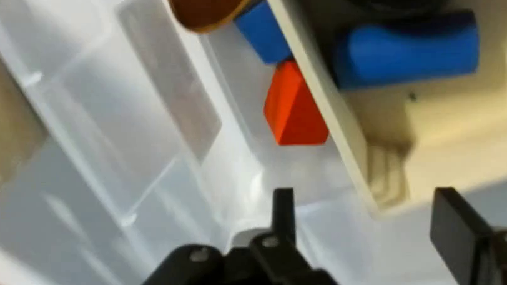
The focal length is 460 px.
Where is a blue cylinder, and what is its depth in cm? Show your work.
Pixel: (388, 55)
Endpoints: (334, 61), (479, 40)
Size in pixels = sqrt((479 - 334)^2 + (61 - 40)^2) = 147 px
True size: about 6.9 cm
Distance = focal length * true size / size in pixels = 460 * 6.9 / 147 = 21.6 cm
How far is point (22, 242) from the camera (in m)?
0.360
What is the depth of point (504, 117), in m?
0.260
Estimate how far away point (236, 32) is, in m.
0.249
